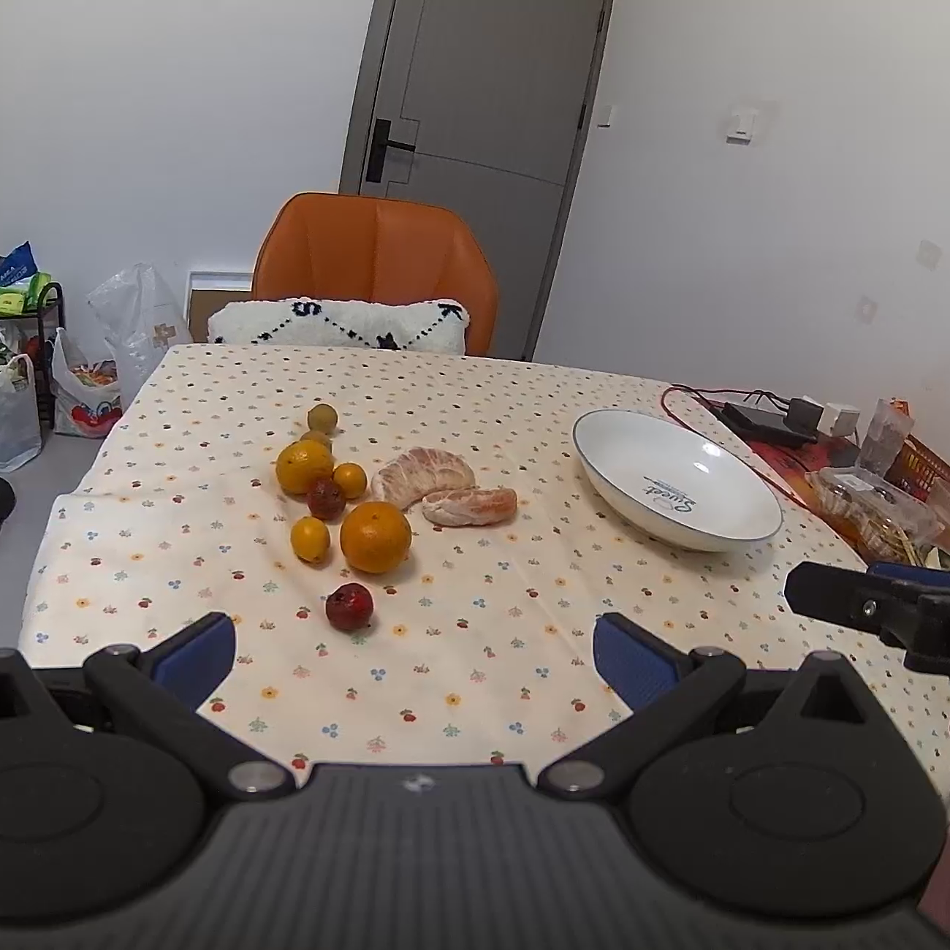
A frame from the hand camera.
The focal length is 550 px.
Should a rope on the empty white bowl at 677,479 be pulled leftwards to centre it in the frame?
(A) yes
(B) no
A
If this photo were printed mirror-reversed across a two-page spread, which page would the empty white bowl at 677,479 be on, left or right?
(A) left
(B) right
A
